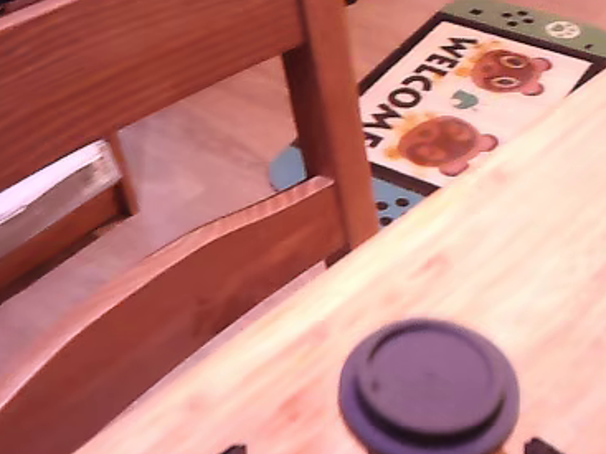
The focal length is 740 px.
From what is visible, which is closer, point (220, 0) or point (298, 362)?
point (298, 362)

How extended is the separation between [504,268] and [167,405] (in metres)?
0.107

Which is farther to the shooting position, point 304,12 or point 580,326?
point 304,12

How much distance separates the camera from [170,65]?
358 mm

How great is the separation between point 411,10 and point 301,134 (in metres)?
1.526

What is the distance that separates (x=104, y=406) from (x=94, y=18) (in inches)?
7.54

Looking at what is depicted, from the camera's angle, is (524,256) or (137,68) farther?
(137,68)

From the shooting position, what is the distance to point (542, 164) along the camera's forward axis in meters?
0.259

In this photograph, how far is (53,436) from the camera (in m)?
0.369

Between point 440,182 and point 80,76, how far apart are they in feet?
3.617

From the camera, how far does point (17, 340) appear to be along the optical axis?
1160 millimetres

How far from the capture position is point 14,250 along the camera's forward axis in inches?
48.05

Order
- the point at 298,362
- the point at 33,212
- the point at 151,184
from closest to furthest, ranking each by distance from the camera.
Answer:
the point at 298,362
the point at 33,212
the point at 151,184

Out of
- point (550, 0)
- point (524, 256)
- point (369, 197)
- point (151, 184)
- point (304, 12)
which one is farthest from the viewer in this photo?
point (550, 0)

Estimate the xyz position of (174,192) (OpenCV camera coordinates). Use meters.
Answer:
(-0.237, -0.062, 1.409)

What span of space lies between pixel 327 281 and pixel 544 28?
5.659ft

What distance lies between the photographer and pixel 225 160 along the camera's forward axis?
4.821 ft

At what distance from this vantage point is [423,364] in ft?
0.482

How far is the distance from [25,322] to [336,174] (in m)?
0.884

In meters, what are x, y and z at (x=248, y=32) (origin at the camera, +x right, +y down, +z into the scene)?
(-0.026, -0.095, 0.380)

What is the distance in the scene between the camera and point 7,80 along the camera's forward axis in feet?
1.017

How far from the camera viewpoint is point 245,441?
0.184m

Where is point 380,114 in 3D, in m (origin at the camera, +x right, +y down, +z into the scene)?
(0.160, -0.230, 1.553)
